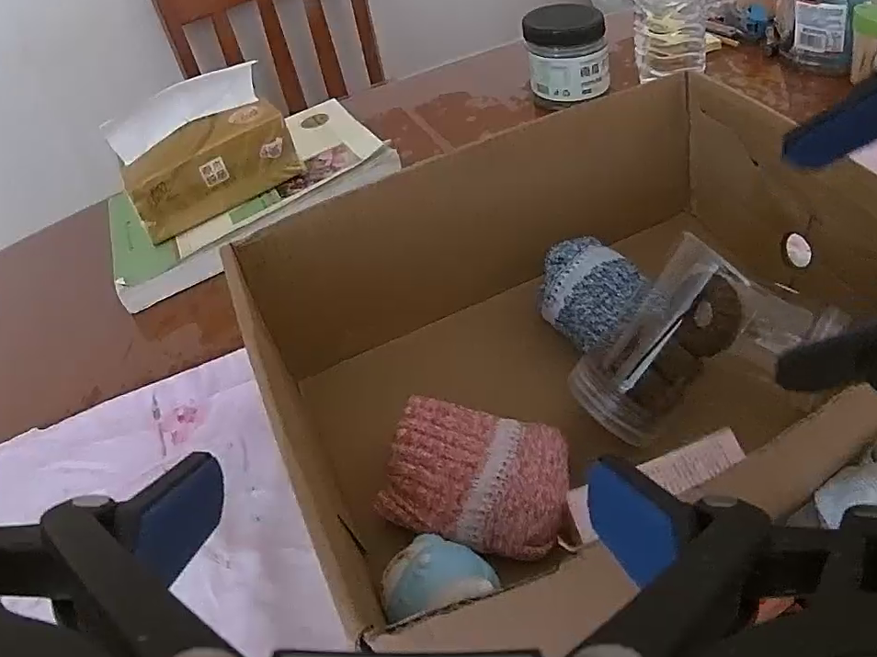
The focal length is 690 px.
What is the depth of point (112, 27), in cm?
110.0
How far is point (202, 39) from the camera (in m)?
1.15
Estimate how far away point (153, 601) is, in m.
0.07
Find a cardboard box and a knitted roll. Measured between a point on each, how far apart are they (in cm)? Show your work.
Cardboard box: pixel (405, 287), depth ≈ 37.9 cm
Knitted roll: pixel (472, 478), depth ≈ 28.3 cm
Difference in the image plane ≈ 8.8 cm
Depth difference = 37.9 - 28.3 = 9.6 cm
Distance = √(difference in the image plane² + depth difference²) = √(8.8² + 9.6²) = 13.0 cm
